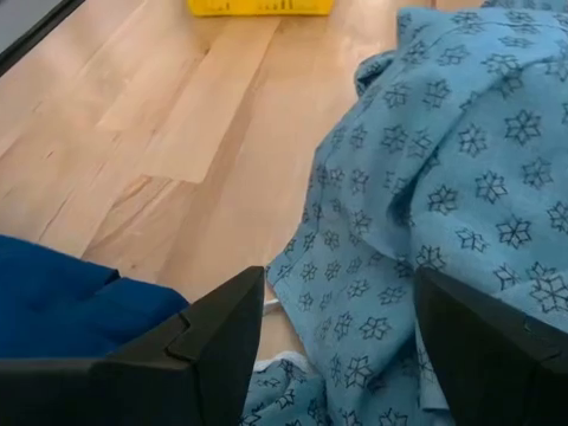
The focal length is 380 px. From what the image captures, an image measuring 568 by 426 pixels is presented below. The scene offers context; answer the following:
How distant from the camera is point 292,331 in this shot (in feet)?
0.573

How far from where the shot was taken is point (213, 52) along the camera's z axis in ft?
1.043

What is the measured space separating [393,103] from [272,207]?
121 millimetres

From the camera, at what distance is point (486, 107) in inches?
3.79

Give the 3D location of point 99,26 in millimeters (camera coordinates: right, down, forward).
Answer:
(-162, -165, 352)

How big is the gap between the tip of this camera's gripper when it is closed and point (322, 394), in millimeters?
53

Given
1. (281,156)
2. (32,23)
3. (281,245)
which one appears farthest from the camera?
(32,23)

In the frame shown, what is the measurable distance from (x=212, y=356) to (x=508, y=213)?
0.088 meters

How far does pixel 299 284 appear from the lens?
16.5cm

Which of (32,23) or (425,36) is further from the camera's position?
(32,23)

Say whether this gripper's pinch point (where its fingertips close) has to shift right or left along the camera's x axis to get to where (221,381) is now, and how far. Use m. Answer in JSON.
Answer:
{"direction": "left", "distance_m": 0.029}

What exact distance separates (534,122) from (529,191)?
0.063 ft

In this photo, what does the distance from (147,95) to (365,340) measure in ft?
0.803

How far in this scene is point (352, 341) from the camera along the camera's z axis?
0.124m

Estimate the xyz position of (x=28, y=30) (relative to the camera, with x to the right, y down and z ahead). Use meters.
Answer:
(-0.223, -0.160, 0.353)

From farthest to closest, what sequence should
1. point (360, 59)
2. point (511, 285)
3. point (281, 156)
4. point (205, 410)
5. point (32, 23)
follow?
point (32, 23), point (360, 59), point (281, 156), point (511, 285), point (205, 410)

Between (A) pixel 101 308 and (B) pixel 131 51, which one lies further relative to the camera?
(B) pixel 131 51

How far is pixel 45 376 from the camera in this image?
3.5 cm

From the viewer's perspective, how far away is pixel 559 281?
0.267 ft

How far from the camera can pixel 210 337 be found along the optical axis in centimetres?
6.4

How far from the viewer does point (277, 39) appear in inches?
12.77

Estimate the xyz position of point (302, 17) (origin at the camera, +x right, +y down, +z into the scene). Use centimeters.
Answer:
(1.7, -17.5, 34.5)

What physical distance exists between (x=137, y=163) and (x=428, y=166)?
0.639ft

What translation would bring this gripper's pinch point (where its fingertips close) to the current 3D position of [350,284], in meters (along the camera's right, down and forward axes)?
(0.006, 0.005, 0.026)

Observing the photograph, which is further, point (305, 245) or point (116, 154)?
point (116, 154)

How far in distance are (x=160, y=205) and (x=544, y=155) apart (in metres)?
0.190

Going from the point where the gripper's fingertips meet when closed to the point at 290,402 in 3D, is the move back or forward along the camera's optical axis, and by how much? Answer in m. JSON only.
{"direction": "forward", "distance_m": 0.023}
